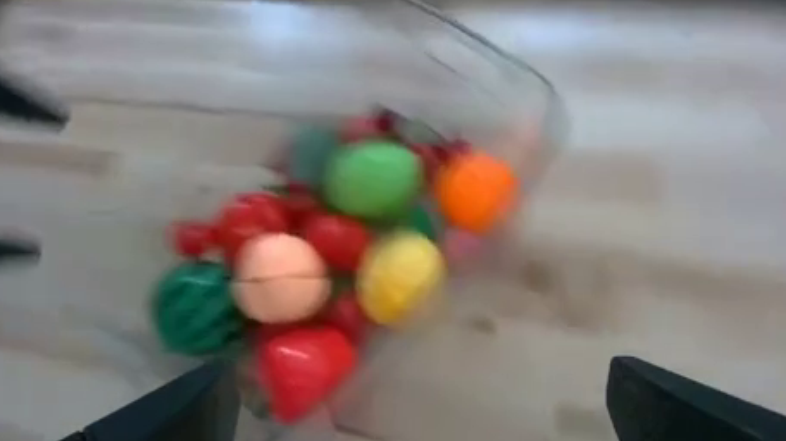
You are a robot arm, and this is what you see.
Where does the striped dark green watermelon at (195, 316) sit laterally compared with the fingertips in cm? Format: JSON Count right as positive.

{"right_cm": -12.4}

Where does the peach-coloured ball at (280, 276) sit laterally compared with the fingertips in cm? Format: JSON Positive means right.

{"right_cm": -7.0}

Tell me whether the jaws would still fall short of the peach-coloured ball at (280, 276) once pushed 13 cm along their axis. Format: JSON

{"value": true}

